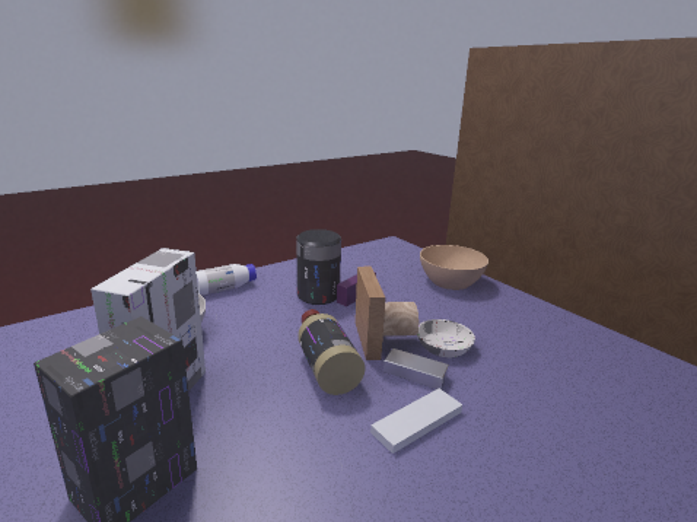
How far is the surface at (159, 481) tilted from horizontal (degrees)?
around 90°

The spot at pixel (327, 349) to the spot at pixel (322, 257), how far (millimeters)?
around 210 mm

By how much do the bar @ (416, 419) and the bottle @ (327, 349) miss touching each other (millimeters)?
around 59 mm

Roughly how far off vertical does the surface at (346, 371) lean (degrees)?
around 0°

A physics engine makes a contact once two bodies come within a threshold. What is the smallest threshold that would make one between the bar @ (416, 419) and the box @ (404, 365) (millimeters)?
around 10 mm

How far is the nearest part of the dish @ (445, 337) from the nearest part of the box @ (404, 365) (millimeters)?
around 28 mm

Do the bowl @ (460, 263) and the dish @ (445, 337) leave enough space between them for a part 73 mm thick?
yes

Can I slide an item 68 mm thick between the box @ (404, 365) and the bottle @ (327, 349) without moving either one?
no

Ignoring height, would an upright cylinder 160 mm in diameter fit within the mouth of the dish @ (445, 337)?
no

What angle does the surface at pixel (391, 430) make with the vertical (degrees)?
around 89°

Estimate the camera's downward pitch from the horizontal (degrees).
around 23°

